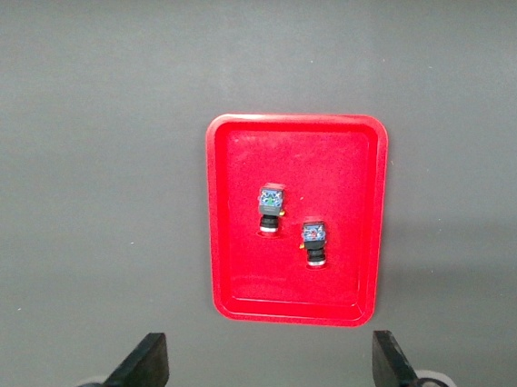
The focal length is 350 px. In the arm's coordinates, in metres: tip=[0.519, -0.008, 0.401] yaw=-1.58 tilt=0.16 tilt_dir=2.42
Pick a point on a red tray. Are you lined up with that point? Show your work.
Red tray: pixel (345, 173)
Where the gripper would land: (314, 206)
Error right in the picture ≈ 0.049 m
Error up in the picture ≈ 0.052 m
Picture right, in the arm's axes = (cos(yaw), sin(yaw)) = (cos(-1.58), sin(-1.58)) = (-0.009, -1.000)
Picture up, in the arm's axes = (-sin(yaw), cos(yaw)) = (1.000, -0.009)
Move = error right × picture right + error up × picture up = 0.049 × (-0.009, -1.000) + 0.052 × (1.000, -0.009) = (0.052, -0.049) m
New position = tip + move = (0.519, -0.008) + (0.052, -0.049) = (0.571, -0.057) m
Length of the move = √(0.052² + (-0.049)²) = 0.071 m
Lined up (within 0.02 m)? 0.071 ≥ 0.02, so no
